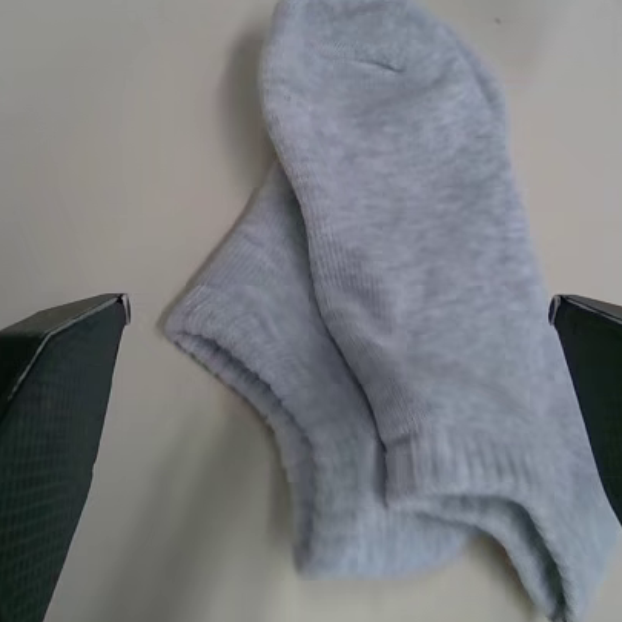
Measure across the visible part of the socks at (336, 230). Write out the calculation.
True size ≈ 16.6 cm
Edge pixels: (276, 9), (429, 566)
Apparent size = √((429 - 276)² + (566 - 9)²) = 578 px
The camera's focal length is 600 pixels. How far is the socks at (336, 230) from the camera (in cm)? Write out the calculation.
Distance = focal length × true size / apparent size = 600 × 16.6 / 578 = 17.2 cm
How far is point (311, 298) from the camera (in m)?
0.156
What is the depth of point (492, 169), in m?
0.202
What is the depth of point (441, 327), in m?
0.159
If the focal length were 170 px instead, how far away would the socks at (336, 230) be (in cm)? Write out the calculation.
Distance = focal length × true size / apparent size = 170 × 16.6 / 578 = 4.9 cm
